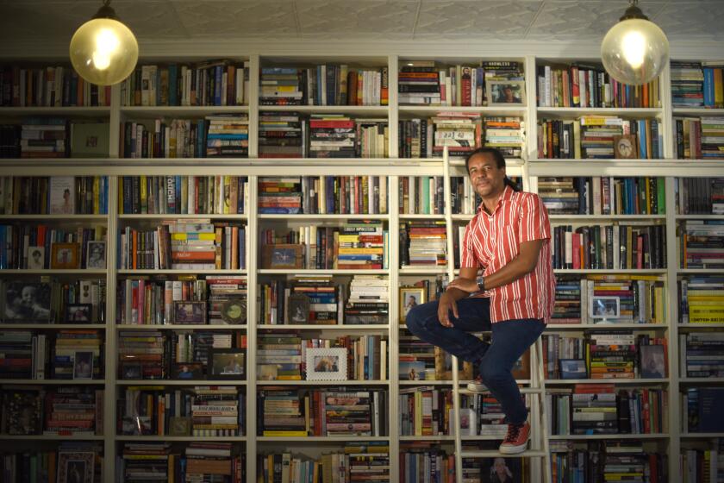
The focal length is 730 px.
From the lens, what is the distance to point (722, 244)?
173 inches

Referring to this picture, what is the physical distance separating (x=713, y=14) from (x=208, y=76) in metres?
2.93

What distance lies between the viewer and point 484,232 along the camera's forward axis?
378 centimetres

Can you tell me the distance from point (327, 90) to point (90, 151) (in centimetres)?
149

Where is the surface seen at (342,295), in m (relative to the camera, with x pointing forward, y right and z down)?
(4.39, -0.12, 0.32)

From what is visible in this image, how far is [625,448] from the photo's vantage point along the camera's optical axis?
4281 millimetres

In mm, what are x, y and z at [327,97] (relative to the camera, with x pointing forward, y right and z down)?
(4488, -214, -880)

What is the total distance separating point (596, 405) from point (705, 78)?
2111 millimetres

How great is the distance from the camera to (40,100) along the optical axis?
176 inches

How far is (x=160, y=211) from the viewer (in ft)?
14.4

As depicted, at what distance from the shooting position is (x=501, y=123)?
4.50m

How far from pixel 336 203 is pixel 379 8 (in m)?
1.15

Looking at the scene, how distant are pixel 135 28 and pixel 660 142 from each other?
10.5 feet

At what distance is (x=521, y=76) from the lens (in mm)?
4492

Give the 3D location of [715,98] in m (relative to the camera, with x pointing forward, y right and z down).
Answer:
(4.49, 2.17, -0.87)

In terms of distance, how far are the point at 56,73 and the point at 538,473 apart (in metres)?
3.69

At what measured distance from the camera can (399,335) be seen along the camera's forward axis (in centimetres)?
436

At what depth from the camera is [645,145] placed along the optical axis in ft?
14.7
